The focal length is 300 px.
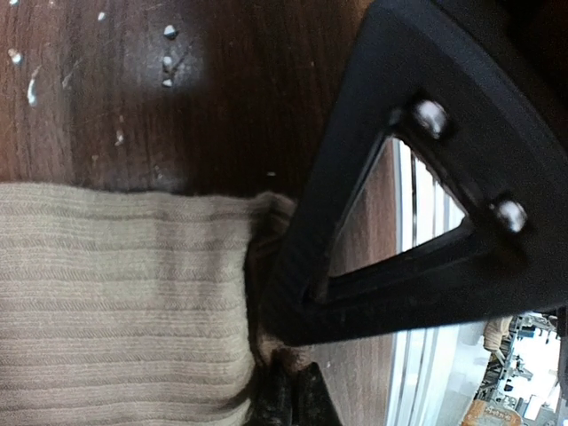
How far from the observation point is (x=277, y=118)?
0.085 m

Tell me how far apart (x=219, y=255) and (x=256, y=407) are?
0.041m

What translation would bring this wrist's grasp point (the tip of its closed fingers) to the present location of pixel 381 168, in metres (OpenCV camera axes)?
(0.038, -0.077, 0.033)

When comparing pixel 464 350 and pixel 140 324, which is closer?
pixel 140 324

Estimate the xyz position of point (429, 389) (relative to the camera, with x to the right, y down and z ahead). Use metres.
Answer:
(0.130, 0.159, 0.233)

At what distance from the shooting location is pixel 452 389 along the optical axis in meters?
0.315

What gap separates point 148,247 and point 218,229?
18mm

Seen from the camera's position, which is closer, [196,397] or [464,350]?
[196,397]

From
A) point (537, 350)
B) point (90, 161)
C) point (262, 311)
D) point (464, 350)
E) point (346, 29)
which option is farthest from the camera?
point (537, 350)

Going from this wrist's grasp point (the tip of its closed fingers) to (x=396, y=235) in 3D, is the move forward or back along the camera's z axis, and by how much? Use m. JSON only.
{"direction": "forward", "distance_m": 0.049}

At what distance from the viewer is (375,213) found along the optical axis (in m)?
0.126

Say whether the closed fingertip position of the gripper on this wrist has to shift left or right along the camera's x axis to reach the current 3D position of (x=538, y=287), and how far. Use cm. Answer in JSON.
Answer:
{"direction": "right", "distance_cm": 4.0}

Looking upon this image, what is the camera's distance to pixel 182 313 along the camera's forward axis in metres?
0.068

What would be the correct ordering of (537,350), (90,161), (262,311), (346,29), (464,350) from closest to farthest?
(90,161)
(262,311)
(346,29)
(464,350)
(537,350)

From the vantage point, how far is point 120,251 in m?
0.058

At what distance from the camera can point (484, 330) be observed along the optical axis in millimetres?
396

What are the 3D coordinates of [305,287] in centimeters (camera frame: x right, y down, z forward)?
(0.3, 1.5, 6.5)

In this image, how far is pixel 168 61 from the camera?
6.0cm

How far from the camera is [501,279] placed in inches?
1.70

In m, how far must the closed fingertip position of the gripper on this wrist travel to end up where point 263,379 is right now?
0.014

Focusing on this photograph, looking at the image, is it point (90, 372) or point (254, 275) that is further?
point (254, 275)

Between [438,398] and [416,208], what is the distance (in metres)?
0.257

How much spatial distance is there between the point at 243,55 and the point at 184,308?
69 mm

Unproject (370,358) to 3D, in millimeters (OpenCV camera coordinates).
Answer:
(42, 73, 143)

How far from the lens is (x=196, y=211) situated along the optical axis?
69 mm

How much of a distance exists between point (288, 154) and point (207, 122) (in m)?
0.028
